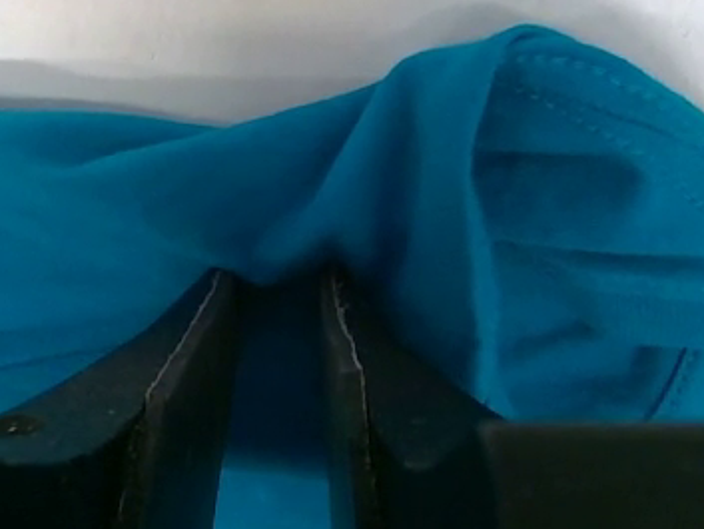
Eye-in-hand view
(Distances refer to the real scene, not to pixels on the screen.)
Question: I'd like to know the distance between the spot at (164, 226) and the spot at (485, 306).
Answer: 5.8 centimetres

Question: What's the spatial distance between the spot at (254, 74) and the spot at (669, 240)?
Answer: 7.5 centimetres

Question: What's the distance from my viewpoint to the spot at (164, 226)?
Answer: 13.8 centimetres

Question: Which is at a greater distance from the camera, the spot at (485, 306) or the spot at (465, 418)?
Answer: the spot at (485, 306)

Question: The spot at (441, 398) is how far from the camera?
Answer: 8.6 centimetres

